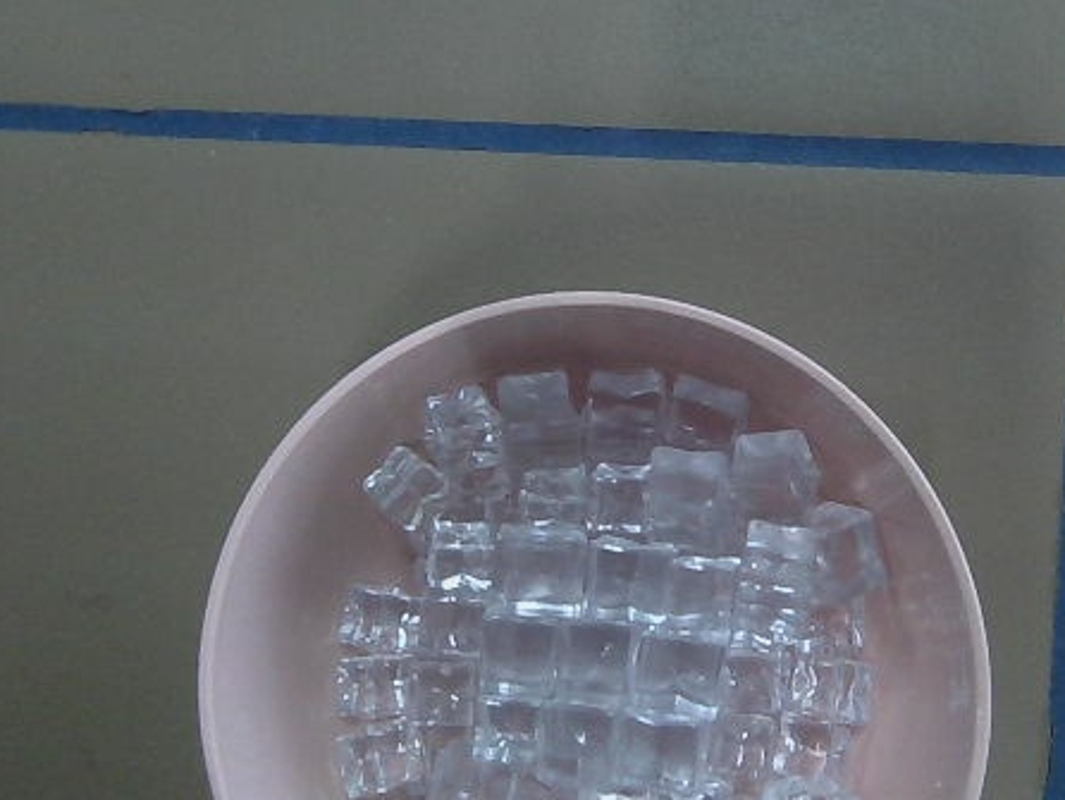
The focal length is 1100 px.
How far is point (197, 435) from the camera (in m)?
0.394
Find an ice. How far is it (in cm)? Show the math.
Location: (708, 416)
Endpoints: (670, 409), (745, 421)
Size in the image = √((745 − 670)² + (421 − 409)²) = 76 px
Real size ≈ 2.3 cm
Distance from the camera = focal length × real size / size in the image = 1100 × 2.3 / 76 = 33.3 cm
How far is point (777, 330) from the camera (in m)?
0.375
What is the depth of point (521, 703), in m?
0.328
